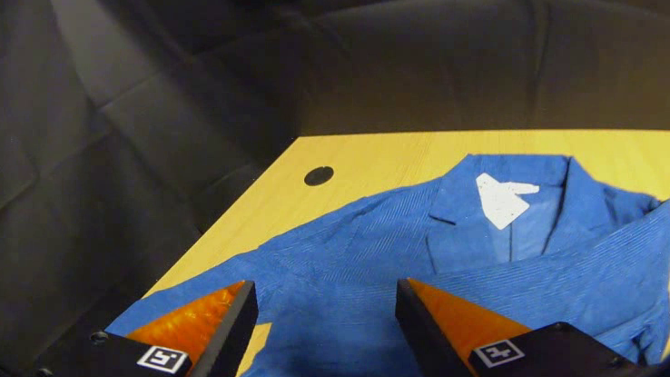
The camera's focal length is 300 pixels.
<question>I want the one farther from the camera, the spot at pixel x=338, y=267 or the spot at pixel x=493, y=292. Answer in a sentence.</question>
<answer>Of the spot at pixel x=338, y=267 and the spot at pixel x=493, y=292, the more distant from the viewpoint is the spot at pixel x=338, y=267.</answer>
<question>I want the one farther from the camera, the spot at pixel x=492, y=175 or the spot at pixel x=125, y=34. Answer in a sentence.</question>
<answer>Of the spot at pixel x=492, y=175 and the spot at pixel x=125, y=34, the more distant from the viewpoint is the spot at pixel x=125, y=34.</answer>
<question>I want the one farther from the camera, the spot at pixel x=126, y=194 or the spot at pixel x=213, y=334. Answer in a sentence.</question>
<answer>Of the spot at pixel x=126, y=194 and the spot at pixel x=213, y=334, the more distant from the viewpoint is the spot at pixel x=126, y=194.</answer>
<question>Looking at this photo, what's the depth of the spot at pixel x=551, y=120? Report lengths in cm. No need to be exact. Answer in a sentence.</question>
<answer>Measured from the camera, the spot at pixel x=551, y=120 is 36 cm away.</answer>
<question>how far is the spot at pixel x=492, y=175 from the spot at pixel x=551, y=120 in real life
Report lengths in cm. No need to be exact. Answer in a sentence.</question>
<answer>A straight line from the spot at pixel x=551, y=120 to the spot at pixel x=492, y=175 would be 17 cm long.</answer>
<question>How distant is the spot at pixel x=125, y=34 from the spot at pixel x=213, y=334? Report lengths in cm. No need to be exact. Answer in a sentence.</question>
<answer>The distance of the spot at pixel x=213, y=334 from the spot at pixel x=125, y=34 is about 75 cm.</answer>
